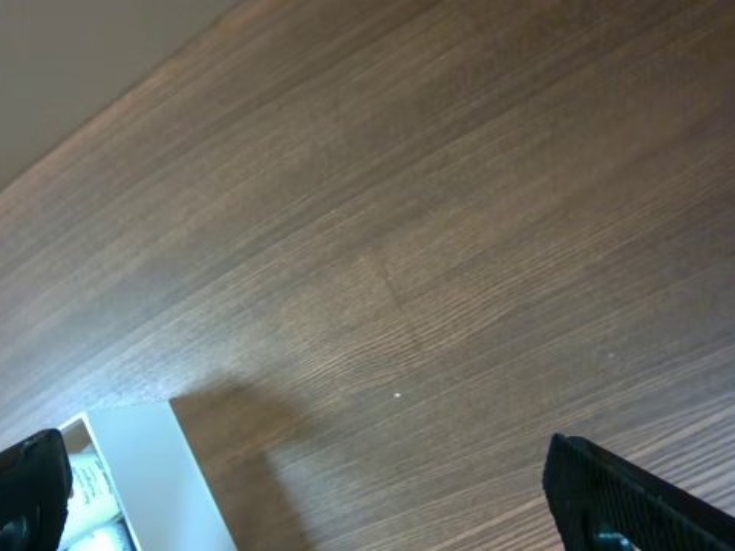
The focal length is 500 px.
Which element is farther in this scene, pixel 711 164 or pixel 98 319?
pixel 98 319

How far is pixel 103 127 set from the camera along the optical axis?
495 millimetres

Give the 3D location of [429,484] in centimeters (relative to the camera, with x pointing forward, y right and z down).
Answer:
(37.7, 4.5, 15.6)

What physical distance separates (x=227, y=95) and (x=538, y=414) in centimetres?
38.9

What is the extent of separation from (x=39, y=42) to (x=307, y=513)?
0.46 metres

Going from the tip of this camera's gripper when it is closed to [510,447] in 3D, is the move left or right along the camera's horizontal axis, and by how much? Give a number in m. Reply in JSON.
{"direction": "right", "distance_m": 0.112}

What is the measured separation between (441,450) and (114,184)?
15.64 inches

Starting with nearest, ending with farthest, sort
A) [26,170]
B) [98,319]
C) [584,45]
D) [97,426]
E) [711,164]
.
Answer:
[97,426], [711,164], [584,45], [98,319], [26,170]

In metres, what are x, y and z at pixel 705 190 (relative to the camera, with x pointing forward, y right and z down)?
(0.372, 0.237, -0.060)

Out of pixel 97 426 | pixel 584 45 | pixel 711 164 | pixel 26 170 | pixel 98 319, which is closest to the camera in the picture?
pixel 97 426

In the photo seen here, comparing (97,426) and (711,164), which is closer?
(97,426)

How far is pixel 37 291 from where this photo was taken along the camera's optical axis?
0.48m

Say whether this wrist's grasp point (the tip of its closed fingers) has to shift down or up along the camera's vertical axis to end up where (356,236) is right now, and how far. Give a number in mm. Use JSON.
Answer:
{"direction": "up", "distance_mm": 67}

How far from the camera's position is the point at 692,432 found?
35.0 centimetres

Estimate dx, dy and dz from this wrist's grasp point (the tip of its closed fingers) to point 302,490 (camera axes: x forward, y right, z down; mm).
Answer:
(300, -43, 138)

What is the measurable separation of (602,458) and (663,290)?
33.0 centimetres

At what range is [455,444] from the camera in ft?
1.24

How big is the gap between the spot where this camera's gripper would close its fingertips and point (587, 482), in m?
0.05

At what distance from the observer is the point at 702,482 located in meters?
0.34

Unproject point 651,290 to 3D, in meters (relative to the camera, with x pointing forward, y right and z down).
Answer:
(0.368, 0.199, 0.010)

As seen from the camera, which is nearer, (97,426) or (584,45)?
(97,426)

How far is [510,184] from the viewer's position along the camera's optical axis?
400 mm

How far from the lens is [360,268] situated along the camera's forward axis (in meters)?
0.41

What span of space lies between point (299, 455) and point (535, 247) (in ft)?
0.81

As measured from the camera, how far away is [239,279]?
43.5 cm

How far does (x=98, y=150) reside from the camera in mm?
492

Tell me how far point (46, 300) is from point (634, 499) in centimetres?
54.2
